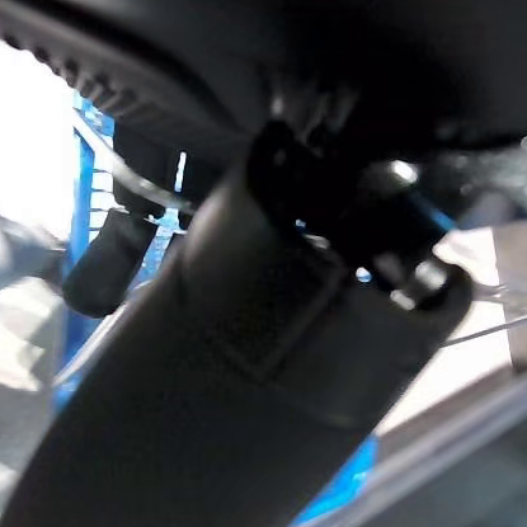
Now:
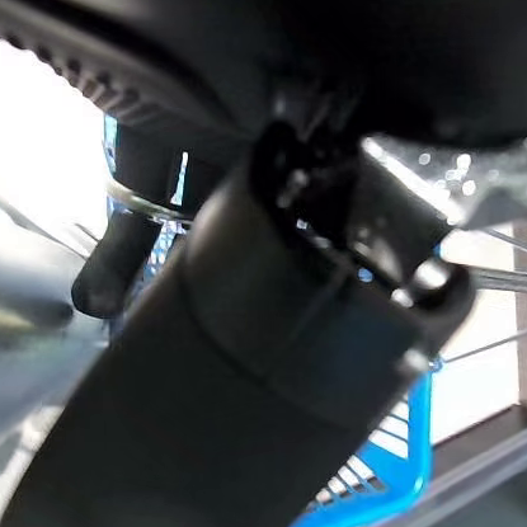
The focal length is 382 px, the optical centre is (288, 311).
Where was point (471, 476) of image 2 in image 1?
[464, 432]
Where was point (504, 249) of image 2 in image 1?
hidden
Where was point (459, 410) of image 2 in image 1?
[450, 371]
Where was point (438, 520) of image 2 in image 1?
[432, 476]
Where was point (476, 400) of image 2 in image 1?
[468, 359]
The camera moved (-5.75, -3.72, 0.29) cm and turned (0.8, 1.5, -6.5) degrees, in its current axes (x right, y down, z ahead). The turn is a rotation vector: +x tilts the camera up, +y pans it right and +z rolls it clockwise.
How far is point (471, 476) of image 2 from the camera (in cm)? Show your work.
Same point in image 1: (464, 432)
Lens distortion: small
Corrected for the turn = (464, 432) rotated by (-0.8, -1.5, 6.5) degrees = (438, 455)
Parallax in x = 438 − 471 = -33 px
Pixels from centre = 438 − 288 = 150 px
Depth = (focal length × move right − pixels from centre × move ahead) ÷ parallax = (382 × (-5.75) − 150 × 0.29) ÷ (-33) = (-2196.5 − 43.5) ÷ (-33) = -2240 ÷ (-33) = 67.9 cm
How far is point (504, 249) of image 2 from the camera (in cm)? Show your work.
Same point in image 1: hidden, so can't triangulate
Estimated depth ≈ 82.1 cm
